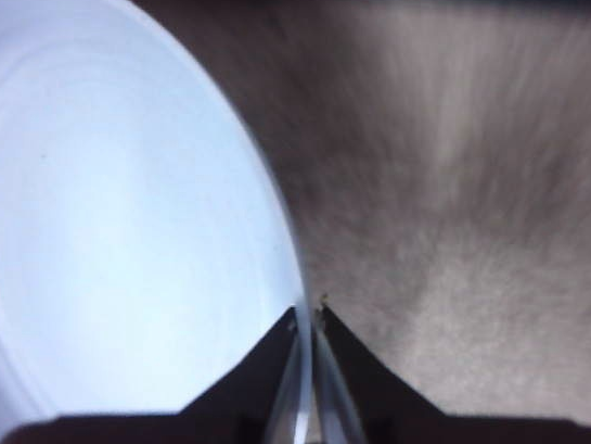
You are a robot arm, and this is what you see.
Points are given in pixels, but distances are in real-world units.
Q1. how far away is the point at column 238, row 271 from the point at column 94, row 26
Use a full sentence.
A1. From the point at column 94, row 26 to the point at column 238, row 271 it is 82 mm.

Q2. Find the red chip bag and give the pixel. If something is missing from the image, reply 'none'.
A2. none

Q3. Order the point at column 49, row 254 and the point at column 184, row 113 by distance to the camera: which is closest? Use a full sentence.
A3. Looking at the point at column 49, row 254 and the point at column 184, row 113, the camera sits closer to the point at column 184, row 113.

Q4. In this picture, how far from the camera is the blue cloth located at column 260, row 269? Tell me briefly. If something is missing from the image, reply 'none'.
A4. none

